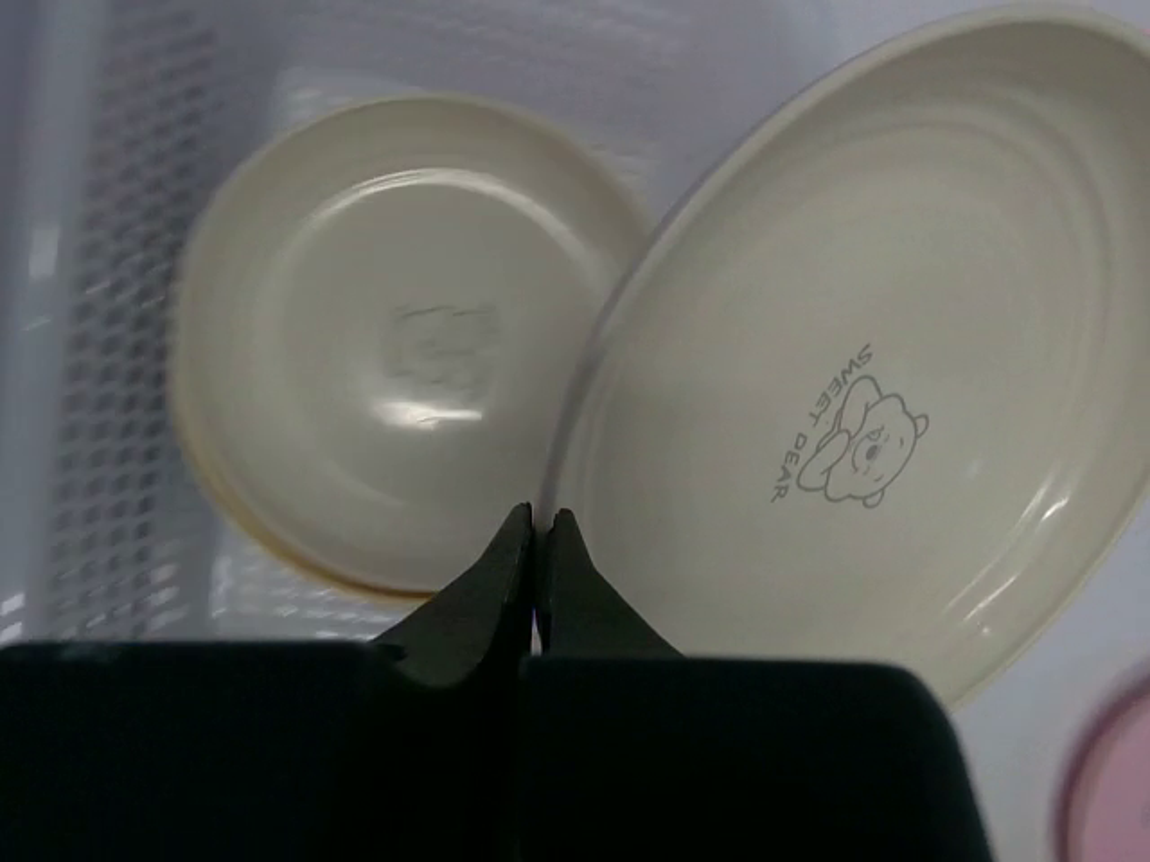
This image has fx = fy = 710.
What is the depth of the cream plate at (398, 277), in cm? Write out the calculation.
Actual span ~ 20.1 cm
Opposite edges: (283, 555), (476, 102)
Span in pixels = sqrt((476 - 283)**2 + (555 - 102)**2) = 492 px
Depth = focal length * actual span / span in pixels = 710 * 20.1 / 492 = 29.0 cm
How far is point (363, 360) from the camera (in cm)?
30.3
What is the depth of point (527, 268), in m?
0.310
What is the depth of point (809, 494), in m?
0.186
